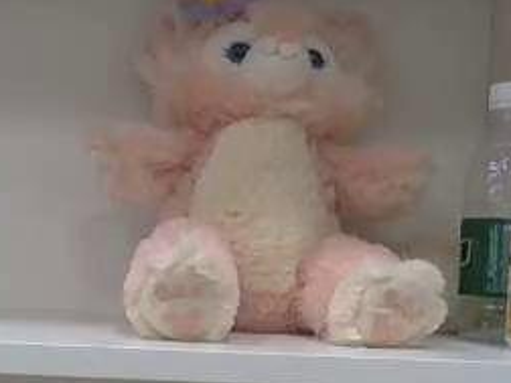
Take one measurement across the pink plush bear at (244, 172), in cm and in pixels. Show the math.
Real span: about 21.2 cm
Edge pixels: (110, 193), (399, 150)
Apparent span = sqrt((399 - 110)^2 + (193 - 150)^2) = 292 px
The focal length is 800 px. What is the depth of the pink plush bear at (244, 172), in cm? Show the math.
Depth = focal length * real span / apparent span = 800 * 21.2 / 292 = 58.1 cm
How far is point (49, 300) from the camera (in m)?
0.682
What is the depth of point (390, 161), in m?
0.571
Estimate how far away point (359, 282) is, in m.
0.480
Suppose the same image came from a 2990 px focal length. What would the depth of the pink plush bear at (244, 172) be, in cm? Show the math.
Depth = focal length * real span / apparent span = 2990 * 21.2 / 292 = 217.1 cm
